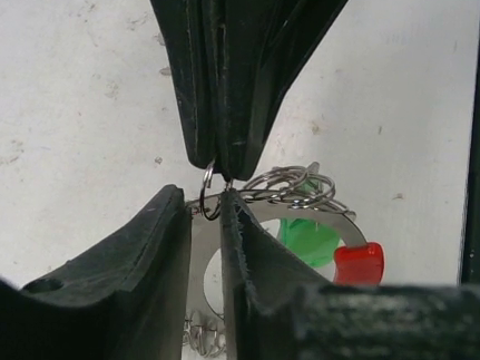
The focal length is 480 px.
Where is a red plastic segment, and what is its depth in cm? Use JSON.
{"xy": [360, 262], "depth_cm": 17.5}
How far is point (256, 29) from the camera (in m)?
0.11
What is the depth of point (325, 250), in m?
0.18
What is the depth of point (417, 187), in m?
0.30
